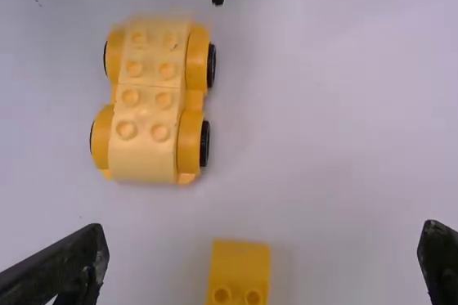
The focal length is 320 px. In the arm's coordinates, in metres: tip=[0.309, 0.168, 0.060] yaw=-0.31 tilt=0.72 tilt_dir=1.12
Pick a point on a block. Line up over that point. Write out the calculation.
Block: pixel (237, 275)
Where the gripper would land: (244, 224)
Gap right in the image: about -0.005 m
Gap up in the image: about -0.024 m
Image right, in the arm's axes = (cos(yaw), sin(yaw)) = (cos(-0.31), sin(-0.31)) = (0.952, -0.305)
Image up, in the arm's axes = (-sin(yaw), cos(yaw)) = (0.305, 0.952)
Move = gap right * image right + gap up * image up = -0.005 * (0.952, -0.305) + (-0.024) * (0.305, 0.952) = (-0.012, -0.021) m
Target = tip + move = (0.309, 0.168) + (-0.012, -0.021) = (0.297, 0.147) m
Distance to move = sqrt((-0.012)^2 + (-0.021)^2) = 0.024 m
Lined up to begin with (within 0.02 m)? 0.024 >= 0.02, so no
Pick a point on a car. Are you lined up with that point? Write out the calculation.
Car: pixel (147, 98)
Where the gripper would land: (244, 224)
Gap right in the image: about -0.052 m
Gap up in the image: about 0.063 m
Image right, in the arm's axes = (cos(yaw), sin(yaw)) = (cos(-0.31), sin(-0.31)) = (0.952, -0.305)
Image up, in the arm's axes = (-sin(yaw), cos(yaw)) = (0.305, 0.952)
Move = gap right * image right + gap up * image up = -0.052 * (0.952, -0.305) + 0.063 * (0.305, 0.952) = (-0.030, 0.076) m
Target = tip + move = (0.309, 0.168) + (-0.030, 0.076) = (0.279, 0.244) m
Distance to move = sqrt((-0.030)^2 + 0.076^2) = 0.082 m
Lined up (within 0.02 m)? 0.082 >= 0.02, so no
